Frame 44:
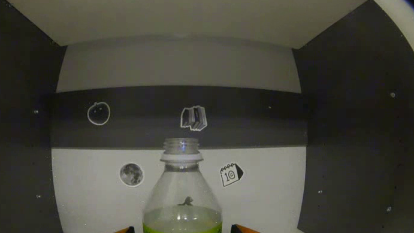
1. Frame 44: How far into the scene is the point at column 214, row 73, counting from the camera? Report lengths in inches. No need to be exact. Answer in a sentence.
The point at column 214, row 73 is at a depth of 13 in.
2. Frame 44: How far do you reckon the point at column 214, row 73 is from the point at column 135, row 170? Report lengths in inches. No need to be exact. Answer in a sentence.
The vector from the point at column 214, row 73 to the point at column 135, row 170 has a length of 9 in.
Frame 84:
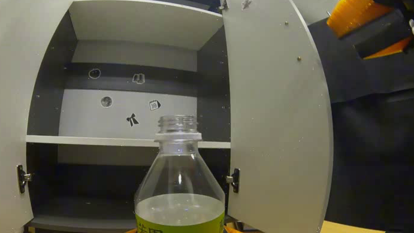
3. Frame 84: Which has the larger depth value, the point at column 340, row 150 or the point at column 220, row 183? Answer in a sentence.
Between the point at column 340, row 150 and the point at column 220, row 183, the one lying at greater depth is the point at column 340, row 150.
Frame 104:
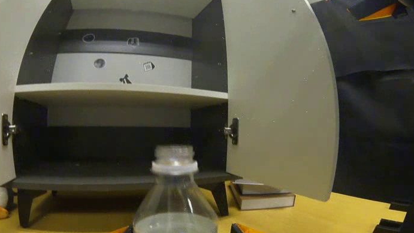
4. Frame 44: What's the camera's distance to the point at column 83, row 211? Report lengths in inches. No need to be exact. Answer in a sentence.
The point at column 83, row 211 appears at a camera distance of 9 in.
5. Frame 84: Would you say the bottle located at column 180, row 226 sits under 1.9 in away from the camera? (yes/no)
No
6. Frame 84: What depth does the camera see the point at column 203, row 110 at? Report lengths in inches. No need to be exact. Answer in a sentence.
The camera sees the point at column 203, row 110 at a depth of 26 in.
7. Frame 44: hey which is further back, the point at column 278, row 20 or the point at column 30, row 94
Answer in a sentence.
Ranking the point at column 278, row 20 and the point at column 30, row 94 by depth, the farther comes out as the point at column 278, row 20.
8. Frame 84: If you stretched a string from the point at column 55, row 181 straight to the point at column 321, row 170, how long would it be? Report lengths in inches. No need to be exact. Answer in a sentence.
In the real scene, the point at column 55, row 181 and the point at column 321, row 170 are separated by 26 in, point to point.
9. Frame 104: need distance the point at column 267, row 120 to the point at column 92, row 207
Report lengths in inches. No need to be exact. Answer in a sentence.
The estimated distance from the point at column 92, row 207 to the point at column 267, row 120 is 19 in.
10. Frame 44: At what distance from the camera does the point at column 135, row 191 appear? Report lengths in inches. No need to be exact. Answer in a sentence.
From the lens, the point at column 135, row 191 is about 10 in away.
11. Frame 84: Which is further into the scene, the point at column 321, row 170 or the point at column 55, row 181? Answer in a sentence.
In terms of distance to the camera, between the point at column 321, row 170 and the point at column 55, row 181 the larger belongs to the point at column 55, row 181.
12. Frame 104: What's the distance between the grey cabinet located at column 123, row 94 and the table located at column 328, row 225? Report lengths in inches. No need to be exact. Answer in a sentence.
Measured in 3D, the distance from the grey cabinet located at column 123, row 94 to the table located at column 328, row 225 is 23 in.
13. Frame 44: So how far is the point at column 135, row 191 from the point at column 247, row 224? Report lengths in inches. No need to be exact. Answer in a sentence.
The distance separating the point at column 135, row 191 and the point at column 247, row 224 is roughly 8 in.
